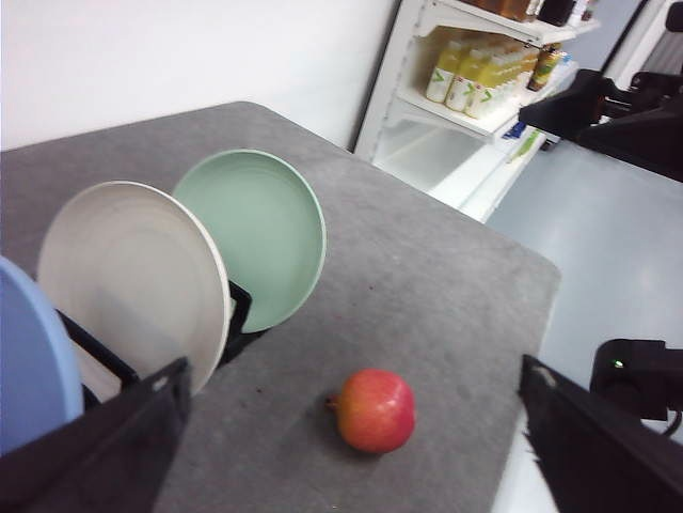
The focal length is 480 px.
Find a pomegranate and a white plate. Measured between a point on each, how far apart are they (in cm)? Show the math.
Pomegranate: pixel (374, 405), depth ≈ 45.7 cm
White plate: pixel (131, 266), depth ≈ 44.7 cm
Difference in the image plane ≈ 25.9 cm
Depth difference = 45.7 − 44.7 = 1.0 cm
Distance = √(difference in the image plane² + depth difference²) = √(25.9² + 1.0²) = 25.9 cm
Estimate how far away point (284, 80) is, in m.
1.257
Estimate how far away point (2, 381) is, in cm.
33.9
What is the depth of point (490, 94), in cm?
161.1
